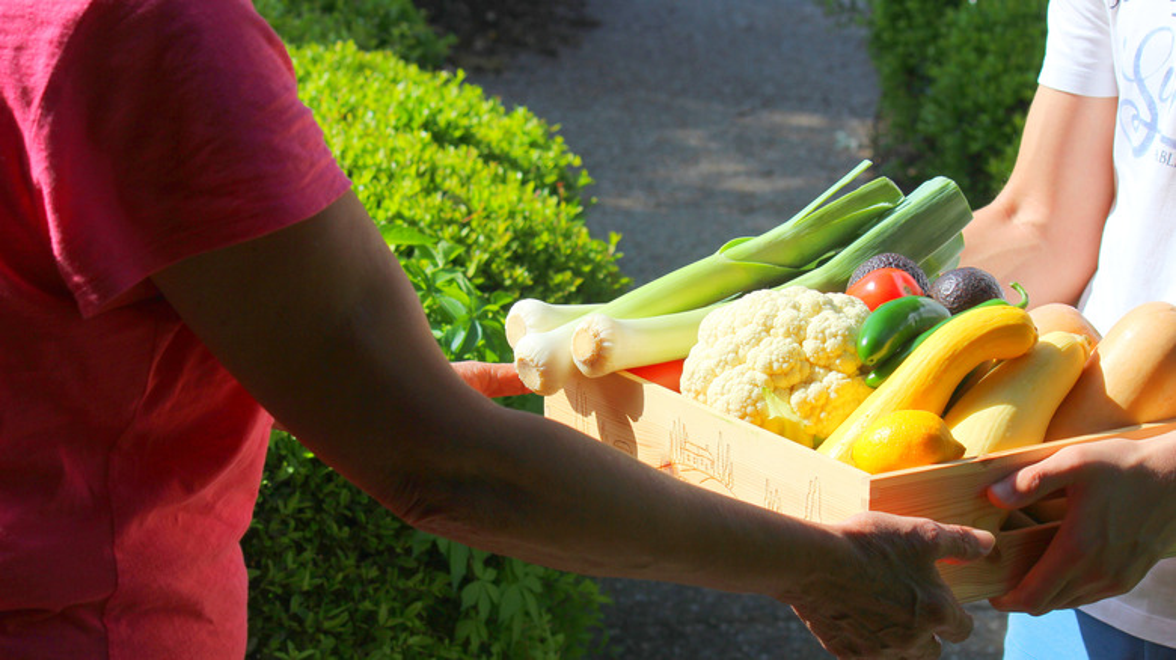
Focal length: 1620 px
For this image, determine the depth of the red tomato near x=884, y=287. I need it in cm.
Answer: 140
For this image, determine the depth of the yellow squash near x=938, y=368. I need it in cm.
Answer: 128
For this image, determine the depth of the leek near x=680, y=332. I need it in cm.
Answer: 144
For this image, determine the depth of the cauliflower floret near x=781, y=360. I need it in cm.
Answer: 133
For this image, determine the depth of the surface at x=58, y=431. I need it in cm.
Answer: 107
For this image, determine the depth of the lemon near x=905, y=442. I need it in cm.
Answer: 120
